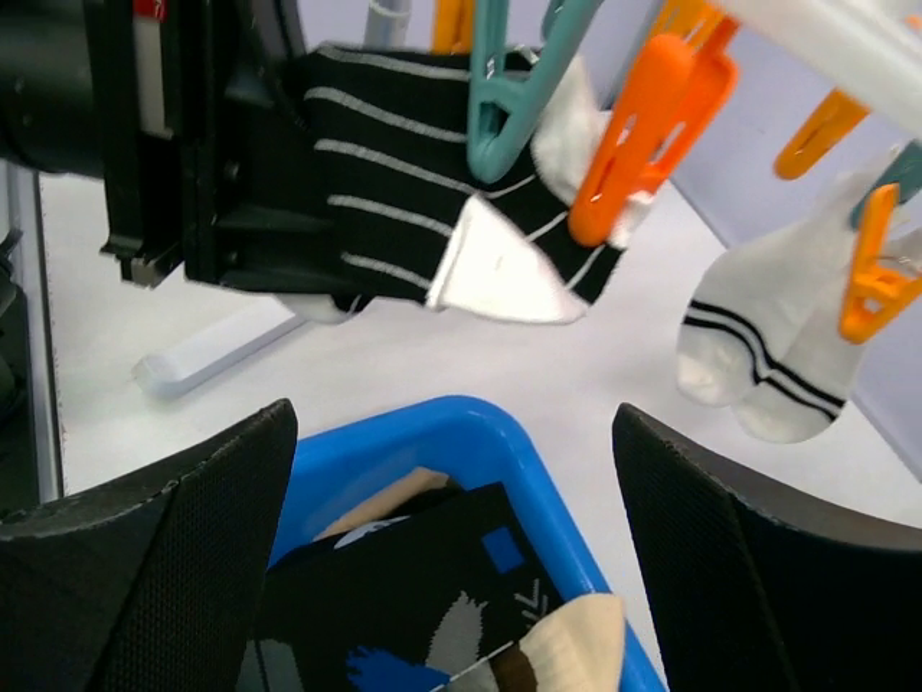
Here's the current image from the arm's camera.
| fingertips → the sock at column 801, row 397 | 27 cm |
